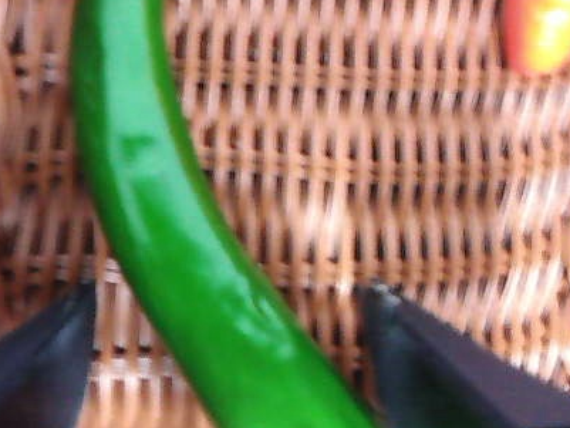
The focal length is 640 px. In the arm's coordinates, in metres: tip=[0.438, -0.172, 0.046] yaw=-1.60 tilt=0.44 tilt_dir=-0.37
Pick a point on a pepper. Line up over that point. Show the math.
Pepper: at (178, 256)
Spot straight below the gripper: (236, 326)
Gap right in the picture ≈ -0.011 m
Gap up in the picture ≈ 0.014 m
Picture right, in the arm's axes = (cos(yaw), sin(yaw)) = (cos(-1.60), sin(-1.60)) = (-0.029, -1.000)
Picture up, in the arm's axes = (-sin(yaw), cos(yaw)) = (1.000, -0.029)
Move = gap right * picture right + gap up * picture up = -0.011 * (-0.029, -1.000) + 0.014 * (1.000, -0.029) = (0.014, 0.011) m
Goal = tip + move = (0.438, -0.172) + (0.014, 0.011) = (0.452, -0.161) m
Distance to move = sqrt(0.014^2 + 0.011^2) = 0.018 m
Already lined up (within 0.02 m)? 0.018 < 0.02, so yes
